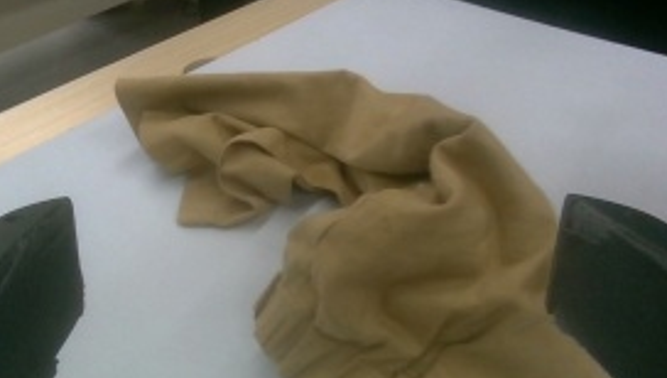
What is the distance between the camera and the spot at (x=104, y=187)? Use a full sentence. The camera sees the spot at (x=104, y=187) at a depth of 331 mm.
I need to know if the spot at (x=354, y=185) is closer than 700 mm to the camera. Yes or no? yes
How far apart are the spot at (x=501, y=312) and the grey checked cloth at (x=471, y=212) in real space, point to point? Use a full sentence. No grey checked cloth in view, so I can't say.
